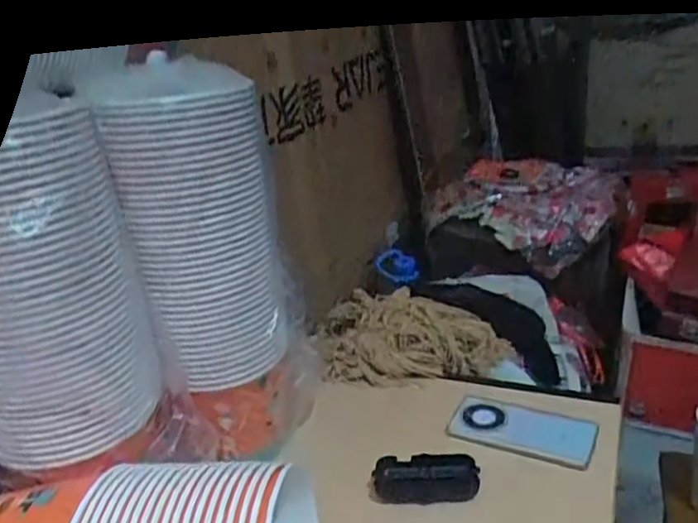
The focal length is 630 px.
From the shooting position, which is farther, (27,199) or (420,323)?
(420,323)

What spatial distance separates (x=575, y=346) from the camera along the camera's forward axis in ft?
4.116

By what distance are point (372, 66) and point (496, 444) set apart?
3.083 ft

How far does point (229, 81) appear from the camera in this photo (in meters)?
0.647

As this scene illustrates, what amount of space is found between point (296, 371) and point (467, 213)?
921 millimetres

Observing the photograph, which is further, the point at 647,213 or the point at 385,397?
the point at 647,213

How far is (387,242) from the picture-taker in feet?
6.020

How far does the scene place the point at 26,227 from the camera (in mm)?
488

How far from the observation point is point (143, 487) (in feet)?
1.634

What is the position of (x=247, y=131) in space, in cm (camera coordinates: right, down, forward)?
(-9.7, -12.4, 60.3)

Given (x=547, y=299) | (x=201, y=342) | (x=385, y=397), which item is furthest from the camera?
(x=547, y=299)

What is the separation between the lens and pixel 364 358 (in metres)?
0.869

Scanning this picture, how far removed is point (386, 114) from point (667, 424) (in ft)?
2.981

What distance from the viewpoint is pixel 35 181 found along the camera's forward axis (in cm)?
50.6

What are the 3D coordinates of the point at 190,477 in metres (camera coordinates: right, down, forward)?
(-0.128, 0.174, 0.507)

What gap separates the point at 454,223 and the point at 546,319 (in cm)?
37.9

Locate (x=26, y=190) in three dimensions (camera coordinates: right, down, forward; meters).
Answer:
(-0.249, -0.055, 0.484)

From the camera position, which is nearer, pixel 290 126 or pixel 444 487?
pixel 444 487

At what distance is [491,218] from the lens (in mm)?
1535

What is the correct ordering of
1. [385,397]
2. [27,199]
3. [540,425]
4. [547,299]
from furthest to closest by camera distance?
[547,299] > [385,397] > [540,425] > [27,199]

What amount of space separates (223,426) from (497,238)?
1010 millimetres

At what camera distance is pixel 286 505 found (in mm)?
547

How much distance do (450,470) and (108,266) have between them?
16.07 inches
